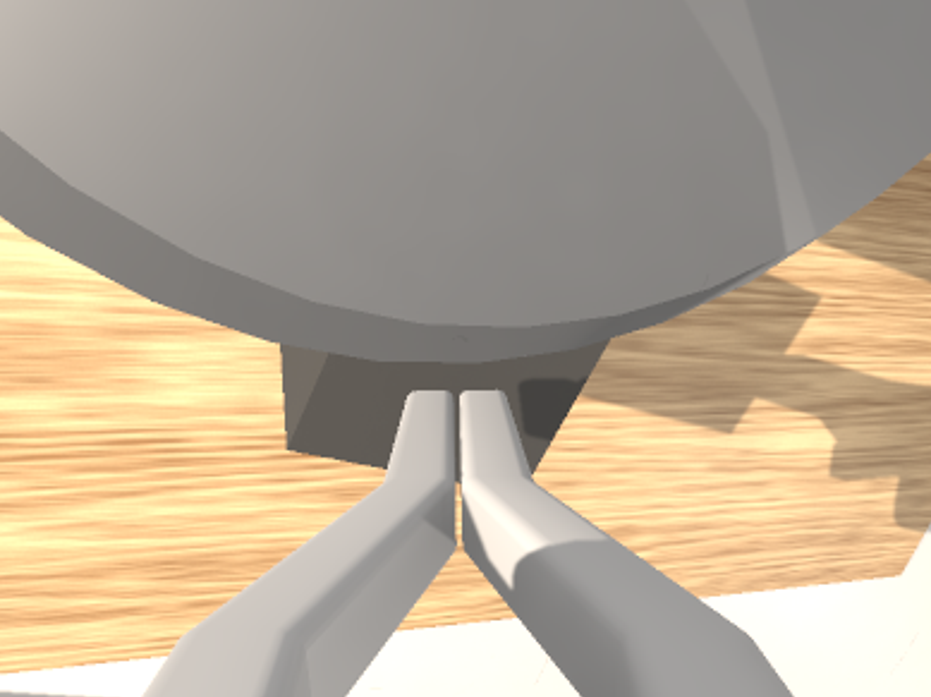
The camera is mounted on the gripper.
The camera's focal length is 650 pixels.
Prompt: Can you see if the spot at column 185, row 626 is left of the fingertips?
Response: Yep.

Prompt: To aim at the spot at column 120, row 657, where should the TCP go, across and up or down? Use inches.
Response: left by 4.0, then down by 4.7

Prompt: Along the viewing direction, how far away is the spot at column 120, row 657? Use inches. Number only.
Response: 7.9

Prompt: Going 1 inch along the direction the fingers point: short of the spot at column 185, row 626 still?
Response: Yep.

